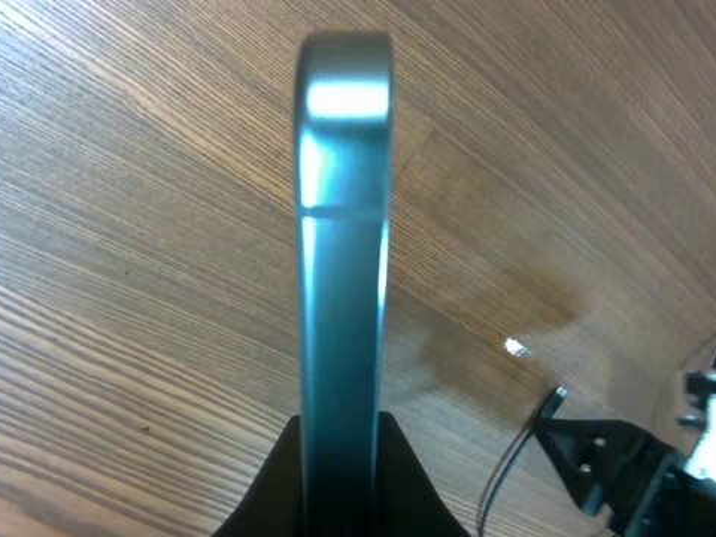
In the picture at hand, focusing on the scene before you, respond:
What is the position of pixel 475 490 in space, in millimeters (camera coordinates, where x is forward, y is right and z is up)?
(426, 102, -195)

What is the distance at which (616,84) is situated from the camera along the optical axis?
0.37 m

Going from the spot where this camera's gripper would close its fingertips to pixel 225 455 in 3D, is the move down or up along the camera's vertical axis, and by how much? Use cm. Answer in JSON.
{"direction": "down", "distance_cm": 9.8}

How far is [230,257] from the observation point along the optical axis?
0.30 m

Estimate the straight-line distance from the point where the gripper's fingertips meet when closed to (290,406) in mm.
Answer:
260

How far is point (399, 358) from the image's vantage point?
36.4 cm

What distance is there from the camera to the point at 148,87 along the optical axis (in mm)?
264

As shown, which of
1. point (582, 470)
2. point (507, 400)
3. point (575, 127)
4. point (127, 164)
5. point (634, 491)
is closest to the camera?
point (127, 164)

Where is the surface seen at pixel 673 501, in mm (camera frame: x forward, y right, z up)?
(306, 197, -146)

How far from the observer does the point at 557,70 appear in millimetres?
352

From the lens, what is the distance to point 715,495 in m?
0.30

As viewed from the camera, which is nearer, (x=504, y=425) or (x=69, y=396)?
(x=69, y=396)

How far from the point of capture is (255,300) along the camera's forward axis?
31.5 centimetres

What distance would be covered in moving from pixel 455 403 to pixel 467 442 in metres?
0.04

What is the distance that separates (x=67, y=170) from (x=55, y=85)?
0.04 m

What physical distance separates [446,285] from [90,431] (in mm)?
261

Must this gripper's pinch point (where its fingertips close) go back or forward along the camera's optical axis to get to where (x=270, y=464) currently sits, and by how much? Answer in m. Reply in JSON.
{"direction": "back", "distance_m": 0.024}

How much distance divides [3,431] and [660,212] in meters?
0.51

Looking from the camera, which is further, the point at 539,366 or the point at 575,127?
the point at 539,366

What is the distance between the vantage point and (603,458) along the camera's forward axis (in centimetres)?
33.0

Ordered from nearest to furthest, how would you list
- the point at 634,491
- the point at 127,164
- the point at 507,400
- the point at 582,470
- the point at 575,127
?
the point at 127,164 → the point at 634,491 → the point at 582,470 → the point at 575,127 → the point at 507,400

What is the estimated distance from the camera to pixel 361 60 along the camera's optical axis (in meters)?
0.05

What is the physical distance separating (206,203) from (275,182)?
1.72 inches

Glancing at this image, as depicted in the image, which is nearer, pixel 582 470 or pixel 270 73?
pixel 270 73

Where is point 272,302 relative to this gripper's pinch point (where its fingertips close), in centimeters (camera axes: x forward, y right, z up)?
(22.4, -5.3, 1.2)

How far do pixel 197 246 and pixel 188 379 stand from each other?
0.292 ft

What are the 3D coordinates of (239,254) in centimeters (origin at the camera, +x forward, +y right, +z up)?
(30.4, -7.5, 0.9)
